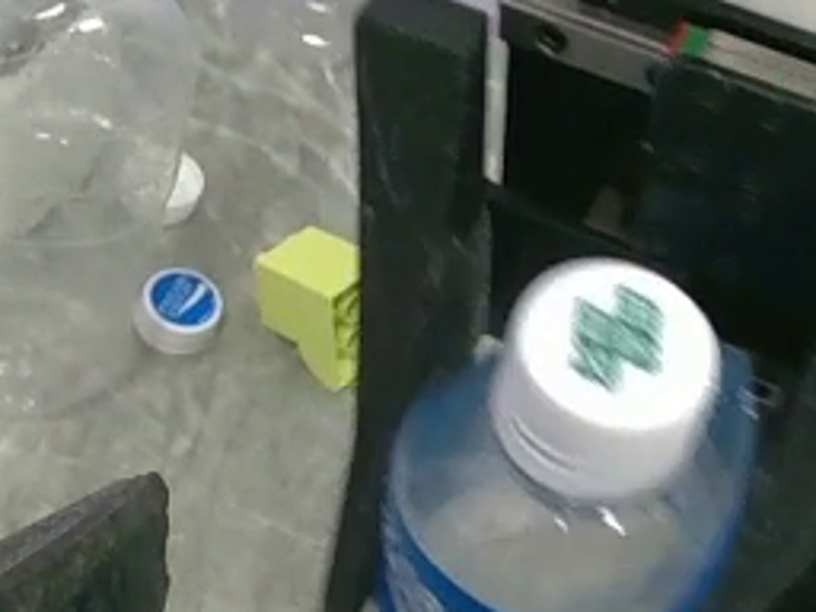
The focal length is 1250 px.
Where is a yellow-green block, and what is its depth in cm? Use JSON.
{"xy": [307, 278], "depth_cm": 47.3}
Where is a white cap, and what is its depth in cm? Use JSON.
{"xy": [613, 358], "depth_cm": 17.6}
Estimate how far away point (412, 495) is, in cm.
19.7
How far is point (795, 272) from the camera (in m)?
0.220
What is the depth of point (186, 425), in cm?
46.0
